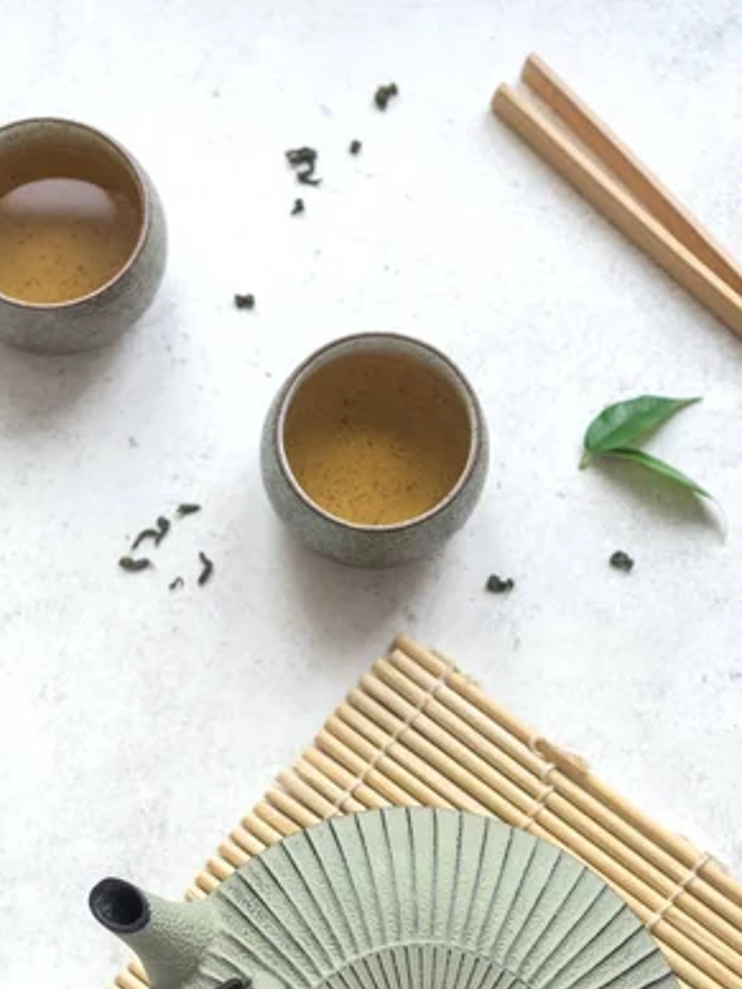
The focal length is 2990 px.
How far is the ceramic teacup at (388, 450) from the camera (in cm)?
96.1
